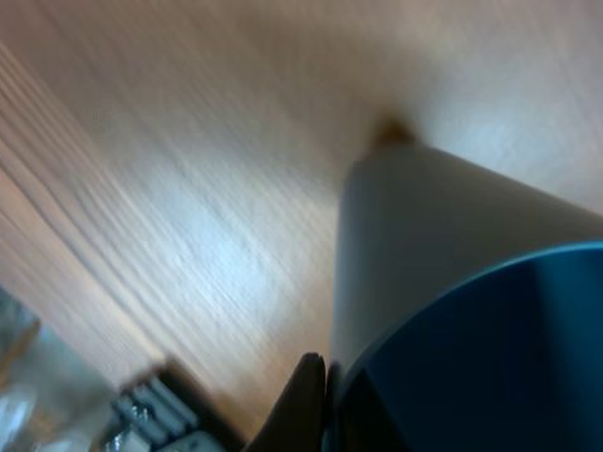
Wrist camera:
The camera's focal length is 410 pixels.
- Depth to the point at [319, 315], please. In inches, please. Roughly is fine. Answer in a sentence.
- The z-distance from the camera to the point at [319, 315] is 12 inches.
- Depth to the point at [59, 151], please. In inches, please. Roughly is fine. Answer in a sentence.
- The z-distance from the camera to the point at [59, 151] is 11 inches.
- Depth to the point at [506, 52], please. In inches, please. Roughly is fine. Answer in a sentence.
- The z-distance from the camera to the point at [506, 52] is 9 inches.
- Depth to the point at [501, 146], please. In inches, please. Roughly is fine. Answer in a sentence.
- The z-distance from the camera to the point at [501, 146] is 10 inches.
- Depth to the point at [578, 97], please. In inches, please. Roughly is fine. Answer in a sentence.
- The z-distance from the camera to the point at [578, 97] is 9 inches.
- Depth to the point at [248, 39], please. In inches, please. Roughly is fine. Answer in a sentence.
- The z-distance from the camera to the point at [248, 39] is 10 inches.
